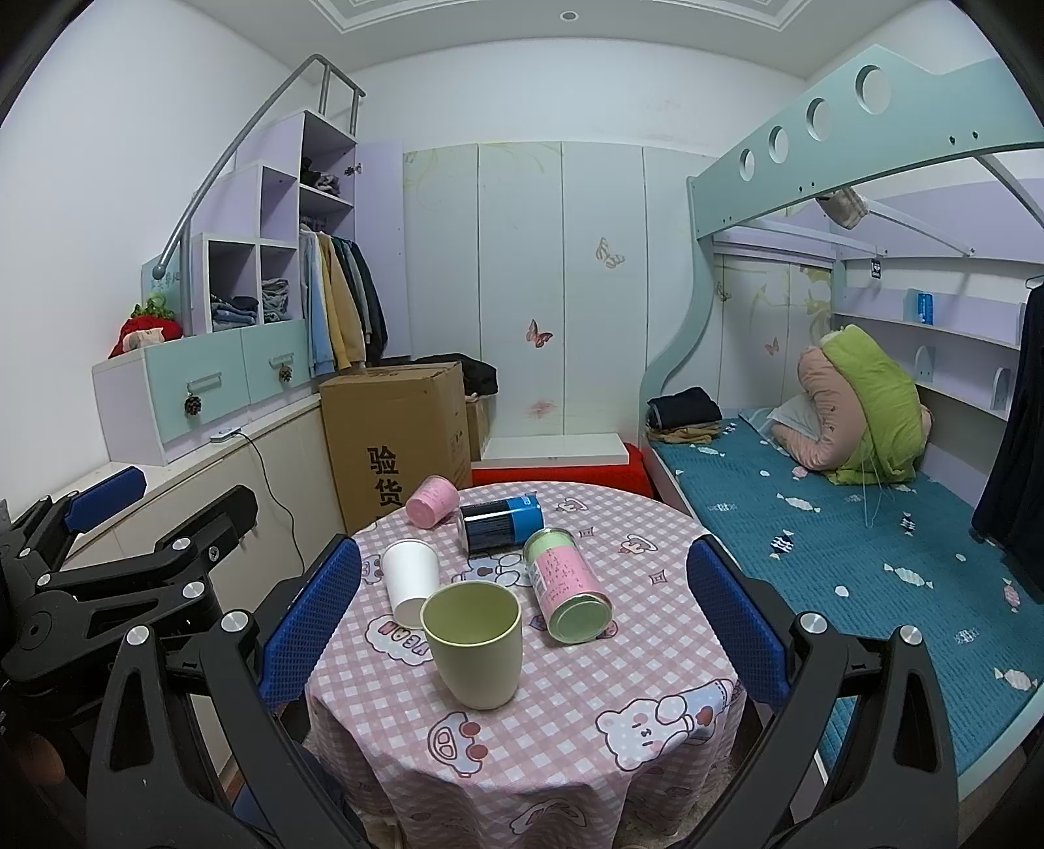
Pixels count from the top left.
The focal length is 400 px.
If a wiper moved rightward across the whole photo, which would it pass later, the white paper cup at 410,582 or the pink-and-green canister?
=> the pink-and-green canister
Exchanging the white paper cup at 410,582 with the pink-and-green canister, does the white paper cup at 410,582 travel toward the image's left or right side?
=> right
Judging sizes from this photo as if everything were the same distance away, would you overestimate or underestimate the size of the pink-and-green canister relative to the pink cup at 432,500?
=> overestimate
If the true camera distance of the pink-and-green canister were mistakenly recorded as the distance of the pink cup at 432,500, would the recorded value for the pink cup at 432,500 be too high or too low?
=> too low
